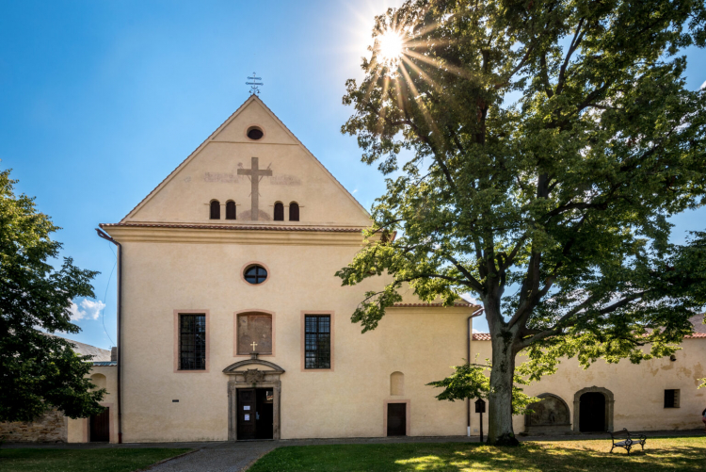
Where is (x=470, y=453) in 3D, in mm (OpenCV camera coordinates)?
(3392, 6293, 12242)

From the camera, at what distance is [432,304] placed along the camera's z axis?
708 inches

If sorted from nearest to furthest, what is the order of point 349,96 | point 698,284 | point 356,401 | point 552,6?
1. point 698,284
2. point 552,6
3. point 349,96
4. point 356,401

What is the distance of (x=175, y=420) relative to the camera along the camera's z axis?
661 inches

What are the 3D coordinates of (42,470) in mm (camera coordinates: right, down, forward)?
(-8260, 6242, 11266)

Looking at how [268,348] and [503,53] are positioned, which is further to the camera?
[268,348]

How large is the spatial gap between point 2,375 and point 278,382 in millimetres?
8978

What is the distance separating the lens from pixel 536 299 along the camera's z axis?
1295 centimetres

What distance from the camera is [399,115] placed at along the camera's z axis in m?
13.7

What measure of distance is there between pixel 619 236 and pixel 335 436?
41.8 feet

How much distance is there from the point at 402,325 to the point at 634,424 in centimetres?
1110

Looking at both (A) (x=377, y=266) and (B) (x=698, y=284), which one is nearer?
(B) (x=698, y=284)

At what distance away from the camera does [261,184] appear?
18234mm

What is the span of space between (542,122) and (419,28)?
438cm

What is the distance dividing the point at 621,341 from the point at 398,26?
1190cm

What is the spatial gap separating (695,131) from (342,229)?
1194cm

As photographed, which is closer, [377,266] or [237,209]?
[377,266]

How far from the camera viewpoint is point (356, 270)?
1380 cm

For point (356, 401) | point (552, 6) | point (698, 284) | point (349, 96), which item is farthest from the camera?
point (356, 401)

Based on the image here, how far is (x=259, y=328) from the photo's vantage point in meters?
17.8

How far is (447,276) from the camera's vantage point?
47.4 feet

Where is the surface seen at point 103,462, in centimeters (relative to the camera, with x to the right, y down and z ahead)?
(-739, 668, 1252)

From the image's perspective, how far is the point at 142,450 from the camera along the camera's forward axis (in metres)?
14.7
